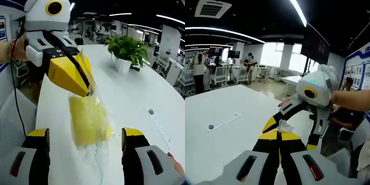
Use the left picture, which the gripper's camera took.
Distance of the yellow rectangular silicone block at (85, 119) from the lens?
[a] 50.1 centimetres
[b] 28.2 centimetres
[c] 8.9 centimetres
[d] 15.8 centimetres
[c] 8.9 centimetres
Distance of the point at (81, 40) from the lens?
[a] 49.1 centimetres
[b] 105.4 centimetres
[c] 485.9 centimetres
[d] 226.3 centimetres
[d] 226.3 centimetres
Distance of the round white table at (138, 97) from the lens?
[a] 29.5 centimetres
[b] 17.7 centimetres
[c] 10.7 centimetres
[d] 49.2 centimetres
[d] 49.2 centimetres
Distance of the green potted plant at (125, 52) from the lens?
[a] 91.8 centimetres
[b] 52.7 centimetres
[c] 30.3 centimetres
[b] 52.7 centimetres
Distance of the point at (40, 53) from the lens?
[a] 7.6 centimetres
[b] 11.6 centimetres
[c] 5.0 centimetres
[a] 7.6 centimetres
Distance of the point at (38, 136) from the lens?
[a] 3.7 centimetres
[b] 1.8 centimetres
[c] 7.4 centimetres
[c] 7.4 centimetres
